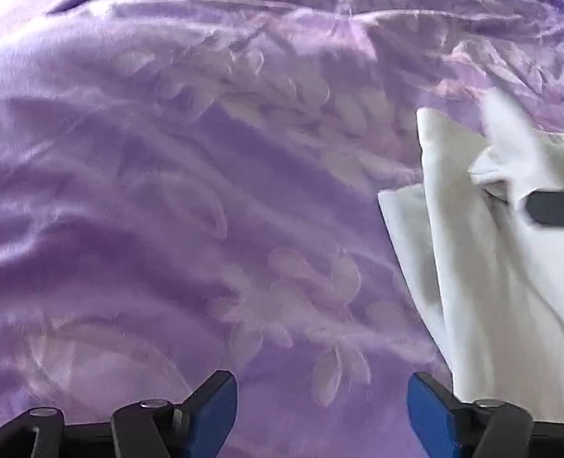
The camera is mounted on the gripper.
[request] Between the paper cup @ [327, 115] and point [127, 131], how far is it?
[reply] This photo doesn't show any paper cup.
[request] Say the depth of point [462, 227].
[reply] Point [462, 227] sits about 12.4 in away.
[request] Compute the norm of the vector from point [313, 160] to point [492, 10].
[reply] About 19.5 in.
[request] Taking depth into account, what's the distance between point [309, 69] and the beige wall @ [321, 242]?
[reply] No beige wall in view, so I can't say.
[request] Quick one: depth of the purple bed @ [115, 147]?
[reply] Estimated at 10.6 in.
